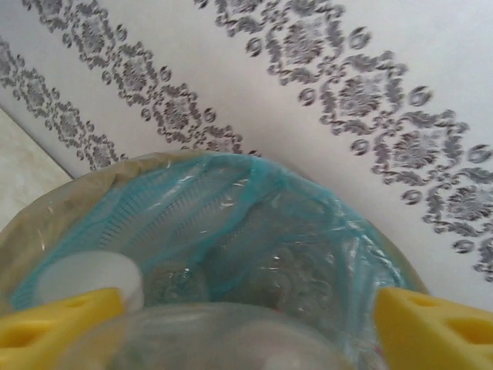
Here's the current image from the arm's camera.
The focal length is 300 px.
Question: the bag @ column 254, row 223 less than 0.2 m from the end effector fingertips
Answer yes or no.
Answer: Yes

